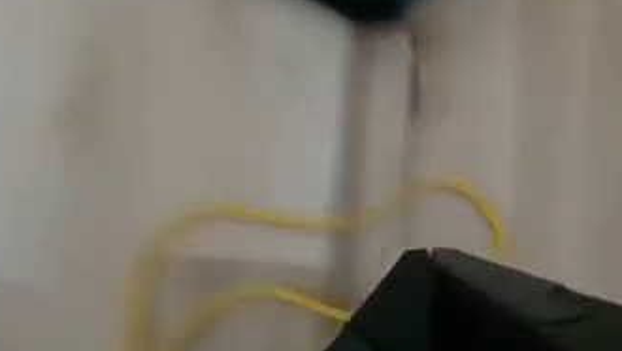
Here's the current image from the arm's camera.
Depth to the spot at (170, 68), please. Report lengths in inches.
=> 6.1 inches or so.
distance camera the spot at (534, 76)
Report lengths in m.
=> Maybe 0.157 metres.
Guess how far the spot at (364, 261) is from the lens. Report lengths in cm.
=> It's about 14.5 centimetres away.
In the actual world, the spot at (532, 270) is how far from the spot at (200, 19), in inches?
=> About 4.1 inches.
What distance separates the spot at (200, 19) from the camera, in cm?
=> I'd estimate 15.8 centimetres.
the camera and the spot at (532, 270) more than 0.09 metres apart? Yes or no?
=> yes
